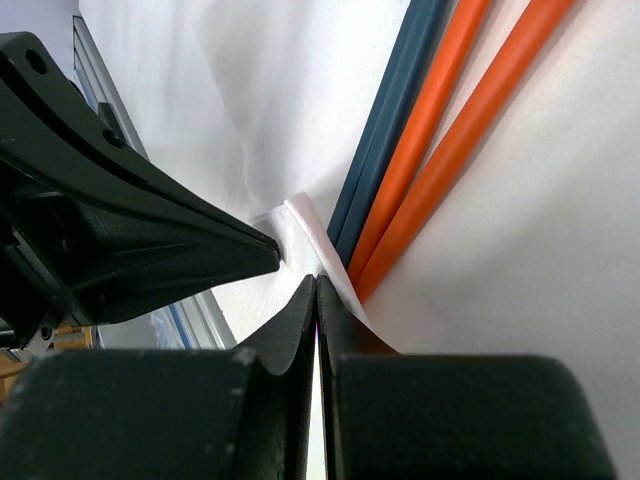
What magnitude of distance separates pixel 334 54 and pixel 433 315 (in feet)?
0.32

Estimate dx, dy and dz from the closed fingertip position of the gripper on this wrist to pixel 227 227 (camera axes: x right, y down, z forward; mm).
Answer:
(-37, -23, 16)

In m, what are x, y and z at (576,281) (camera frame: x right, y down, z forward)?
(0.058, 0.009, 0.088)

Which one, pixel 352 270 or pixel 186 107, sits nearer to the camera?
pixel 352 270

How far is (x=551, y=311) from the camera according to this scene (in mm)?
93

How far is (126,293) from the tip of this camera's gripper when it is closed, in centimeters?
8.4

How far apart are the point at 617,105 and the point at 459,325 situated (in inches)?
2.59

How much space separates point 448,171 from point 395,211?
0.076 ft

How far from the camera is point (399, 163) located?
0.386 feet

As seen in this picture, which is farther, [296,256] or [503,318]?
[296,256]

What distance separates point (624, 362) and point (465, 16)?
8.8 centimetres

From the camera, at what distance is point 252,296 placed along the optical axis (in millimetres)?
220

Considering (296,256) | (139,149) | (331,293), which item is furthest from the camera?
(139,149)

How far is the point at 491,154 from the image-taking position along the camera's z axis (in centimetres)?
10.0

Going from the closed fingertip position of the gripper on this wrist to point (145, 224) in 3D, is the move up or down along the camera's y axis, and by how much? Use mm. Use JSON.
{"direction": "up", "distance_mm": 24}

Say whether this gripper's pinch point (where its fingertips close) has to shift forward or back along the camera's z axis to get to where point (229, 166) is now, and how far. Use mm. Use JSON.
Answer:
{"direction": "forward", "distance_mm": 71}

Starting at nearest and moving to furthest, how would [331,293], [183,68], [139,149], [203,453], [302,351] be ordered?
[203,453] < [302,351] < [331,293] < [183,68] < [139,149]

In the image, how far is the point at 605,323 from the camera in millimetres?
84

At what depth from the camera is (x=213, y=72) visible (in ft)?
0.73

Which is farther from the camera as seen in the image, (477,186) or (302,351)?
(477,186)

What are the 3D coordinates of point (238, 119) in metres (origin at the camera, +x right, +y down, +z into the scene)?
(-0.044, -0.063, 0.205)

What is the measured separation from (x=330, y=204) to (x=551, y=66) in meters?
0.09

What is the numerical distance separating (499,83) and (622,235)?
4.3cm

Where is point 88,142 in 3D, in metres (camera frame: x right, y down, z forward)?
(-0.084, -0.035, 0.139)

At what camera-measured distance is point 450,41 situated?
0.10 m

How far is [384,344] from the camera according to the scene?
86mm

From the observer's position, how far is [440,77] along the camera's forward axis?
0.343 ft
